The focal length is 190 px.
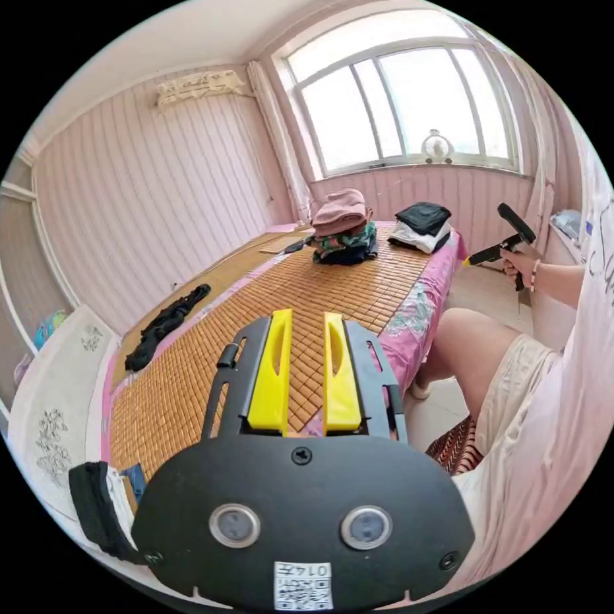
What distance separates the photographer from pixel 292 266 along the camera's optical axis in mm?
1236

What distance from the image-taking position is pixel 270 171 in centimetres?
212.8

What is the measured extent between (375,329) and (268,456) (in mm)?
642

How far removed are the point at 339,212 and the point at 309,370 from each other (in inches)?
31.68

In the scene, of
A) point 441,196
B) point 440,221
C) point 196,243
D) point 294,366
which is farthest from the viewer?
point 196,243

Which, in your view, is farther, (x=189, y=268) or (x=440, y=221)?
(x=189, y=268)

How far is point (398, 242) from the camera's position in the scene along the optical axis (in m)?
1.04

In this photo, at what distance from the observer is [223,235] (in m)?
2.07

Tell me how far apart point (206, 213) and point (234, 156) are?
32.60 inches

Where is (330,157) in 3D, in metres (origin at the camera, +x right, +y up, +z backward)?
(0.317, 2.052, -2.060)

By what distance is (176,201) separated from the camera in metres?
1.57

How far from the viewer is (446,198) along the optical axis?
1.32 metres

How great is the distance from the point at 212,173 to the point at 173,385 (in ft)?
7.39

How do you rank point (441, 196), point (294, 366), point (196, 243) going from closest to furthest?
point (294, 366), point (441, 196), point (196, 243)

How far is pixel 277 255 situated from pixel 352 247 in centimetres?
68.8

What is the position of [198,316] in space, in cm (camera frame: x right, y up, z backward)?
(-74.4, -6.5, -114.2)

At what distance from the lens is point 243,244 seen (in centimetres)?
226.0

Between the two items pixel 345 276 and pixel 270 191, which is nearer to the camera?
pixel 345 276

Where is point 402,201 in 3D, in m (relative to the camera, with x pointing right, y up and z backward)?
(1.037, 1.155, -1.673)

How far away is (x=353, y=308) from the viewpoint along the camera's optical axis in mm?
751

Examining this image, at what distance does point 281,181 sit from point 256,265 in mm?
1666

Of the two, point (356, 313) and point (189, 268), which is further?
point (189, 268)

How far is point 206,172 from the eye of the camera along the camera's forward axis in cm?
165.0
